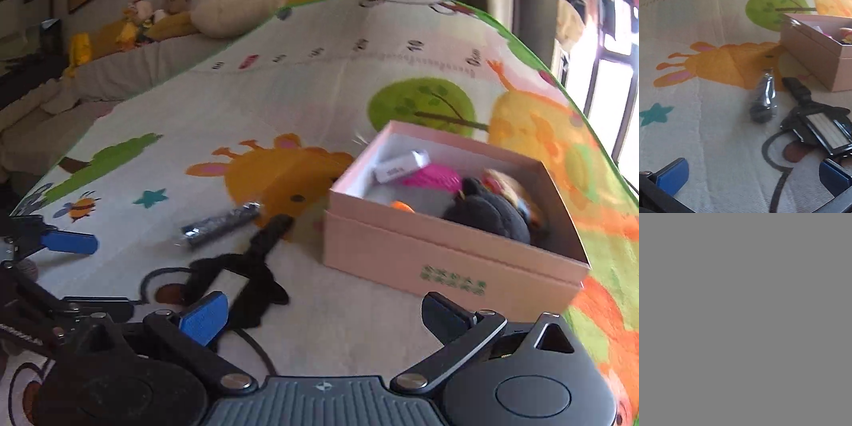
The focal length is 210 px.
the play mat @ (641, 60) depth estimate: 370 mm
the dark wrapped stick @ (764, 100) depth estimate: 231 mm
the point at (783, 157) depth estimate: 183 mm
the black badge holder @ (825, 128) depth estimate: 205 mm
